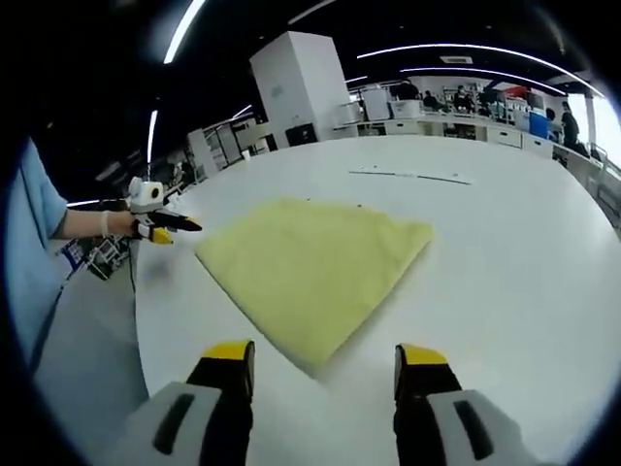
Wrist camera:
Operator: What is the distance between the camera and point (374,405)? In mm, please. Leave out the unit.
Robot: 101
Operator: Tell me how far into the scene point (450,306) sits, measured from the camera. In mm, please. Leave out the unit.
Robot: 143
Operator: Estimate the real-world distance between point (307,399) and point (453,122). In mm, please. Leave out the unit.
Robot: 2500
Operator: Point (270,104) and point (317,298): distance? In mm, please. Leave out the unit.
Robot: 3440
